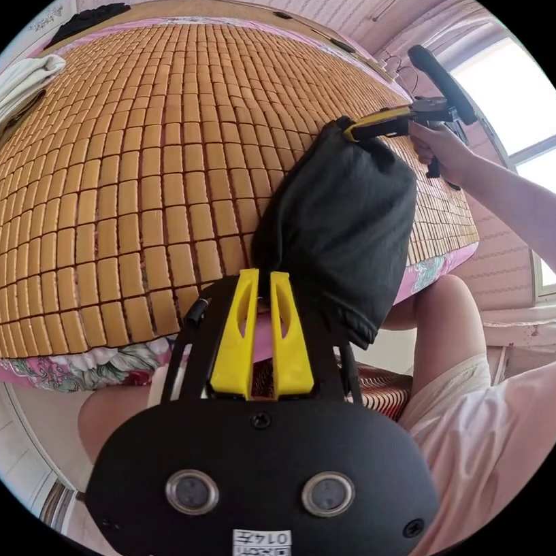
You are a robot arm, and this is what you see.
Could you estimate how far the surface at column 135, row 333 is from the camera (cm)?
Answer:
13.9 centimetres
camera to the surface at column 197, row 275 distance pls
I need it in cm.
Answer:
17.1 centimetres
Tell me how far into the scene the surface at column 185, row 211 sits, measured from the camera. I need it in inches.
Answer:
6.8 inches
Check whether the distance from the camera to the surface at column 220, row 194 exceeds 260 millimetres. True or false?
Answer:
false
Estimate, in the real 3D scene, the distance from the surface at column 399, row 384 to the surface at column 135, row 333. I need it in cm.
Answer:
46.8 centimetres
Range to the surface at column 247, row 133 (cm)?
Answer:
21.1 centimetres
